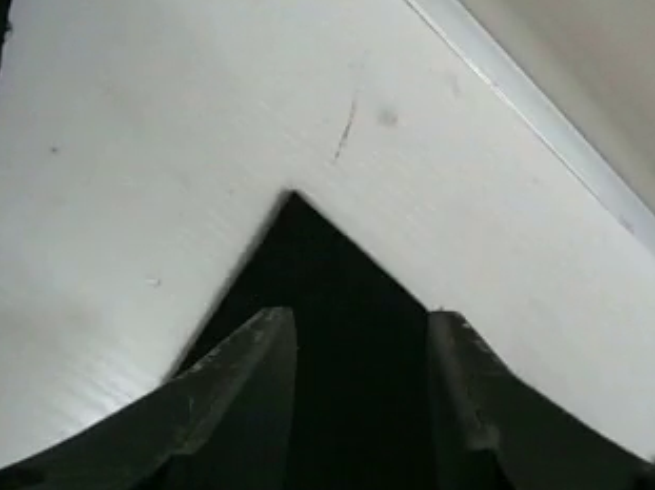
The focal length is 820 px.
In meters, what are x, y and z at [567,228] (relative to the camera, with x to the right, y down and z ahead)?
(0.103, -0.007, 0.344)

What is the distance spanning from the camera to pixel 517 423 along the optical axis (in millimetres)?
89

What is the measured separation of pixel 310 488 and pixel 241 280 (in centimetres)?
7.0

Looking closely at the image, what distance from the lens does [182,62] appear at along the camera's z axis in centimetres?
26.0

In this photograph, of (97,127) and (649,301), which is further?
(649,301)

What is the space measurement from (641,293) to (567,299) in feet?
0.164

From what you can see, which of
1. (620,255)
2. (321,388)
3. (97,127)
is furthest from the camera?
(620,255)

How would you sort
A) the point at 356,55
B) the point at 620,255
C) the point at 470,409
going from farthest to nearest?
the point at 620,255 > the point at 356,55 > the point at 470,409

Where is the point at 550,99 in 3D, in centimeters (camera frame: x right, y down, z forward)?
(9.7, -6.3, 35.0)

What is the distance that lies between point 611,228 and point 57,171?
9.38 inches

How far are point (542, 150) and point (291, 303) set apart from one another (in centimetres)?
14.0

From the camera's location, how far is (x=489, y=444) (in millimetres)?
84

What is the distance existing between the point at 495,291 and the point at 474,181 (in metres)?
0.044

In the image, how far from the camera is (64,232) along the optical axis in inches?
9.23

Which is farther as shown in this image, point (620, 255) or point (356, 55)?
point (620, 255)

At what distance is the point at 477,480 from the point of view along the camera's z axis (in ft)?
0.267

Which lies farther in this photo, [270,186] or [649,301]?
[649,301]

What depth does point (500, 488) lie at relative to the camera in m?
0.069

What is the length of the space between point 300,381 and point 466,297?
0.078 m

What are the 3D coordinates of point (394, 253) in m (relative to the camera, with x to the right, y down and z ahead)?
(0.025, 0.003, 0.295)

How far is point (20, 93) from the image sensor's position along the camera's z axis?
0.233 meters

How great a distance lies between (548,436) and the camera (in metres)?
0.085

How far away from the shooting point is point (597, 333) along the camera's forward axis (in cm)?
34.5
